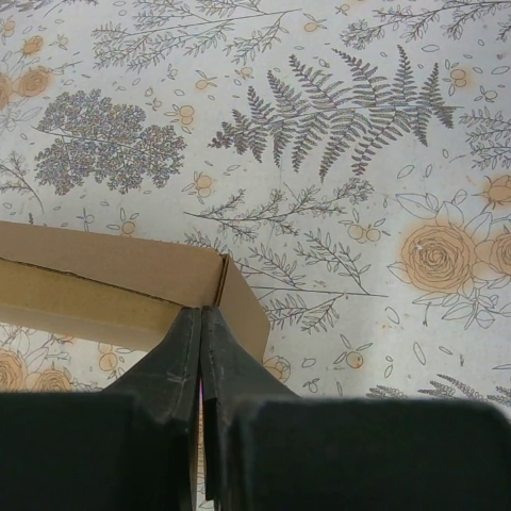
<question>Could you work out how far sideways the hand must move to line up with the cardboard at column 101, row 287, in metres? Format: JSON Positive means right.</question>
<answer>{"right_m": -0.035}</answer>
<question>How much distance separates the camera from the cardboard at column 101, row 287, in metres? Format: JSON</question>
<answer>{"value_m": 0.160}</answer>
